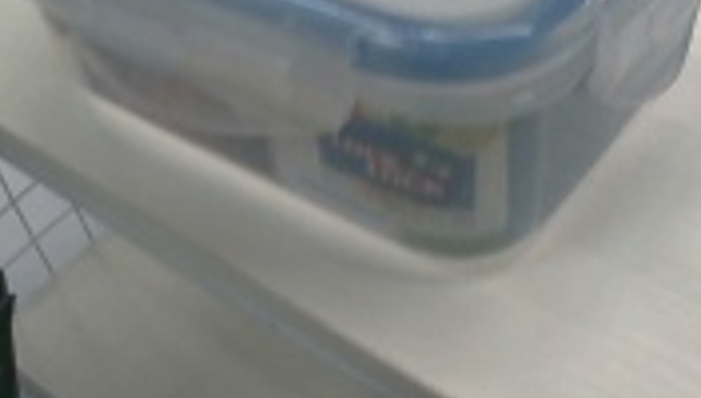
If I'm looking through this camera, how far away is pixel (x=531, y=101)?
Around 11.5 cm

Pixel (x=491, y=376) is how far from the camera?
Around 13.0 cm

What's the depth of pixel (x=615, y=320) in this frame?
Around 13.6 cm

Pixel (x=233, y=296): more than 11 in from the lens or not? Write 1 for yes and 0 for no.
0

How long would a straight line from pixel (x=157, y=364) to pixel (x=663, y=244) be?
Around 27.0 cm

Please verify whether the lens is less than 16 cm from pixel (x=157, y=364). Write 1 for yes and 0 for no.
0

